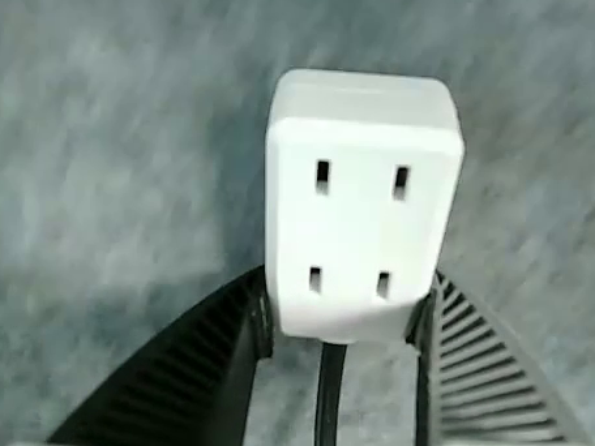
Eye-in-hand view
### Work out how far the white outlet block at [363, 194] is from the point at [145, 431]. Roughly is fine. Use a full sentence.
The point at [145, 431] lies at a distance from the white outlet block at [363, 194] of about 5 centimeters.

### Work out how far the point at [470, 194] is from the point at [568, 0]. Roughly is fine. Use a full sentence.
The point at [568, 0] lies at a distance from the point at [470, 194] of about 4 centimeters.

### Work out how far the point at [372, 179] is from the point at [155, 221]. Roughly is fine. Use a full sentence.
The point at [155, 221] lies at a distance from the point at [372, 179] of about 4 centimeters.

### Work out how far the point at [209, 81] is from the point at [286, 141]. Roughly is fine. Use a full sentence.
The point at [286, 141] lies at a distance from the point at [209, 81] of about 2 centimeters.

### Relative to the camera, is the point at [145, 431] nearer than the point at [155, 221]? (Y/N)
Y

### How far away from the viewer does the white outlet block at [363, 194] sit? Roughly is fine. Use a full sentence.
The distance between the lens and the white outlet block at [363, 194] is 10 centimeters.

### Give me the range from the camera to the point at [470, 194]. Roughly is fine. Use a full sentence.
The point at [470, 194] sits 12 centimeters from the camera.

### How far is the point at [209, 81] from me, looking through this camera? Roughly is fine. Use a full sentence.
Measured from the camera, the point at [209, 81] is 10 centimeters away.

